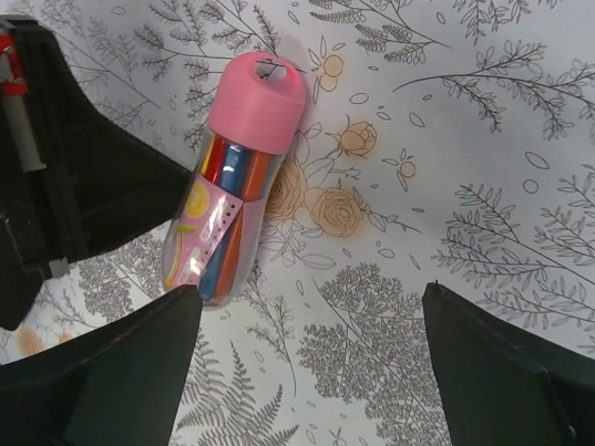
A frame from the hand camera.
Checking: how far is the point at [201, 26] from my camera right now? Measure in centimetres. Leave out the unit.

25.1

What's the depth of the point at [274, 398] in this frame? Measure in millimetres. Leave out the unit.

276

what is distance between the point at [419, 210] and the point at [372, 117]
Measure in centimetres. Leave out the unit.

5.1

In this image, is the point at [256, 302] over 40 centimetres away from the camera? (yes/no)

No.

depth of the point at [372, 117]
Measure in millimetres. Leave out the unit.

214

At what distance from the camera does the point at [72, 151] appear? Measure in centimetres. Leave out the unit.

19.4

